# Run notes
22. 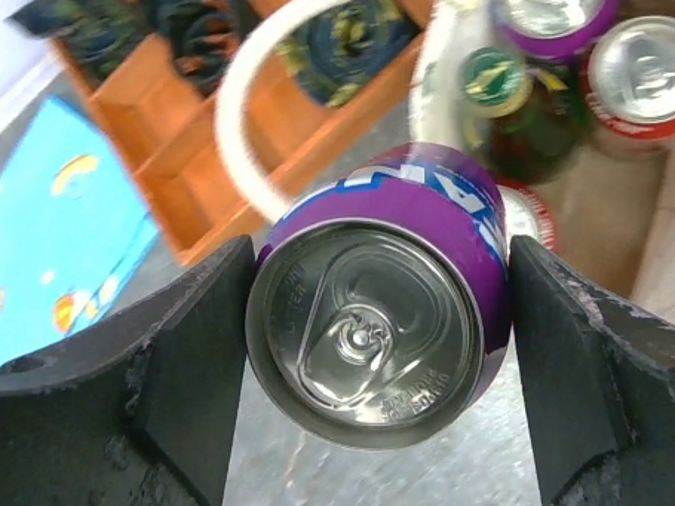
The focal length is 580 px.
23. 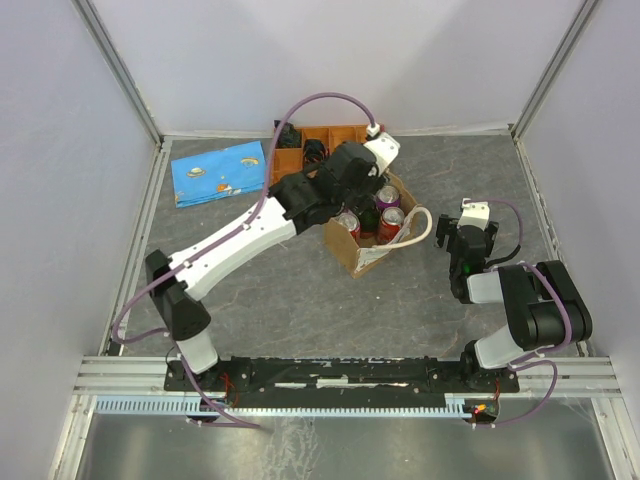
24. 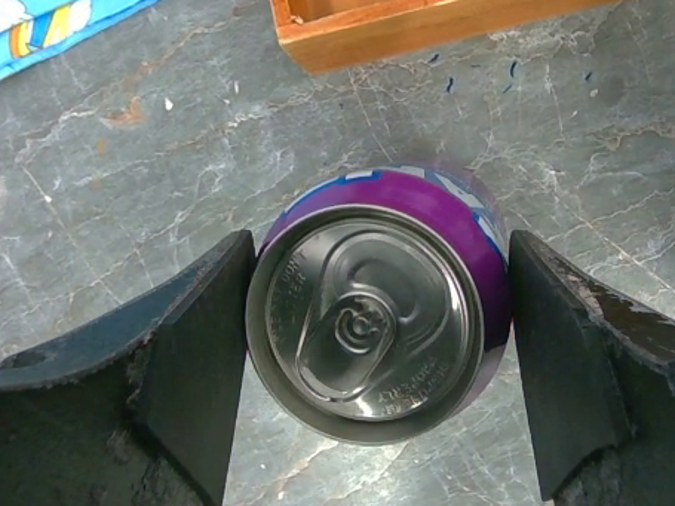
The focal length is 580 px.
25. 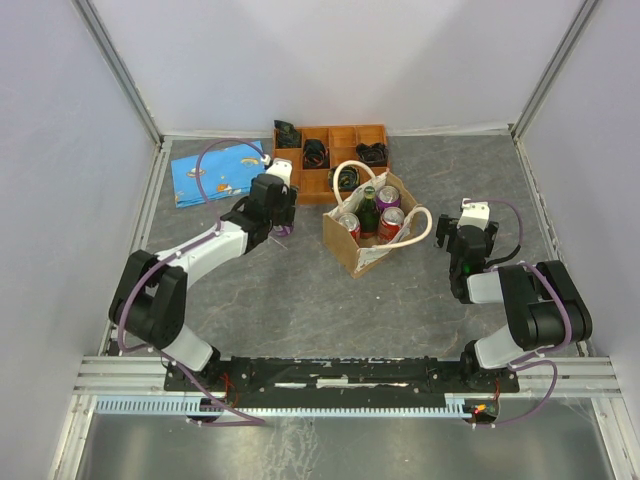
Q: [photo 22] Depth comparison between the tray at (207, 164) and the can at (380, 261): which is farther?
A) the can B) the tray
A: B
